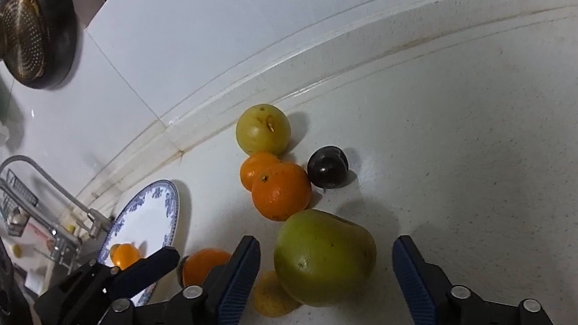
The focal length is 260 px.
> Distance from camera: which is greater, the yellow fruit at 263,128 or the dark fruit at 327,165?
The yellow fruit
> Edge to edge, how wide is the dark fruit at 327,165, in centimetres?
2.6 centimetres
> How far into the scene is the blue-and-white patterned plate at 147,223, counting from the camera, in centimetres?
26.7 centimetres
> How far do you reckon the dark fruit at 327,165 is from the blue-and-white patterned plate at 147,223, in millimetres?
254 millimetres
